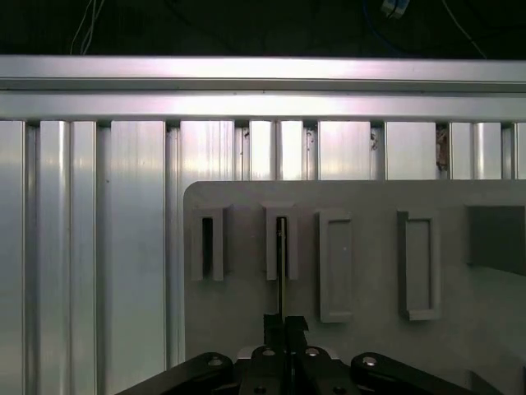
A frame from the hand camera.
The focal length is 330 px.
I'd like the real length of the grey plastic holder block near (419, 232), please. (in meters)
about 0.058 m
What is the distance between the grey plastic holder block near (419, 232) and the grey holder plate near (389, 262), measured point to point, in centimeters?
about 2.3 cm
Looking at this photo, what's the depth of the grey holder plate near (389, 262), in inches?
about 7.2 in
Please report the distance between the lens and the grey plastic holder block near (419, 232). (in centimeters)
about 17.4 cm
